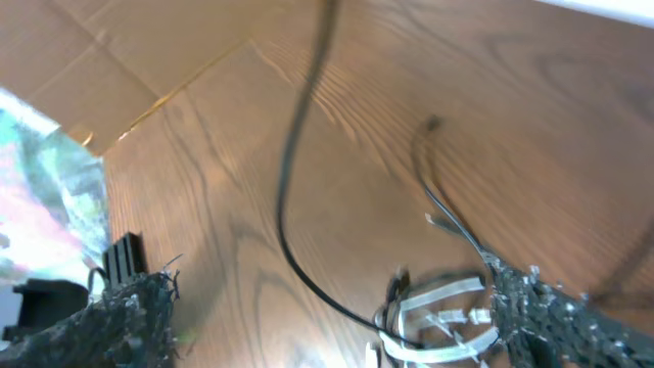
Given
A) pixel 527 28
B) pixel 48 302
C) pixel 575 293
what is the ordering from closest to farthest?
pixel 575 293 < pixel 48 302 < pixel 527 28

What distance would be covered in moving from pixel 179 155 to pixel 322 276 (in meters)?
0.430

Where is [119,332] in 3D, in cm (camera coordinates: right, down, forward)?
(-4.6, 3.4, 7.4)

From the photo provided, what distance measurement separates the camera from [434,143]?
432mm

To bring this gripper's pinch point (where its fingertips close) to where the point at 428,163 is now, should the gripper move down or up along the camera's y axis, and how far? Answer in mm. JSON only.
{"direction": "up", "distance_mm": 59}

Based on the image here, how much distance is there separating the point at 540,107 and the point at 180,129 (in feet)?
2.164

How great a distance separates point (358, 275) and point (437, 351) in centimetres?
11.2

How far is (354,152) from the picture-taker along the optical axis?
18.92 inches

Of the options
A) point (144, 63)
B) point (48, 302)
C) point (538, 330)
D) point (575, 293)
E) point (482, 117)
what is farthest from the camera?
point (144, 63)

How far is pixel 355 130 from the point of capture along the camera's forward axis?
503 millimetres

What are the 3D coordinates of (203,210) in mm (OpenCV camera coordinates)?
(-200, 47, 552)

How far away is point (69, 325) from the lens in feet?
0.223

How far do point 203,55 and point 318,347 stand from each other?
71.9cm

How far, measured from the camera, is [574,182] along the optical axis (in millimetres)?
337

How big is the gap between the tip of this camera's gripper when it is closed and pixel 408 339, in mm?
274

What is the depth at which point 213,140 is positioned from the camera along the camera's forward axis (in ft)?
2.123

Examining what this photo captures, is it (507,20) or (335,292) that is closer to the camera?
(335,292)

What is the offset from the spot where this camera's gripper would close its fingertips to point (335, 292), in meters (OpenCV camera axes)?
(0.014, 0.093, 0.288)

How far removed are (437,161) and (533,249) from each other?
0.147 metres

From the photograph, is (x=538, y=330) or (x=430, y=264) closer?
(x=538, y=330)

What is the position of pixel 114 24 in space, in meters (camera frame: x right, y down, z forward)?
(-0.435, -0.329, 0.684)

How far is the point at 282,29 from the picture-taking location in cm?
76.6

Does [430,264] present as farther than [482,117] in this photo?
No

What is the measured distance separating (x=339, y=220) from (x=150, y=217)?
37.8 centimetres

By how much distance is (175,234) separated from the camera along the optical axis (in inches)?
21.62

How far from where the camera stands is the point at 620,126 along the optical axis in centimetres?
34.8

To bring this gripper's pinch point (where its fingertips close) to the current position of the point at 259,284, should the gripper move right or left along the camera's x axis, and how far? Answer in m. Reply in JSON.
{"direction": "left", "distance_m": 0.084}
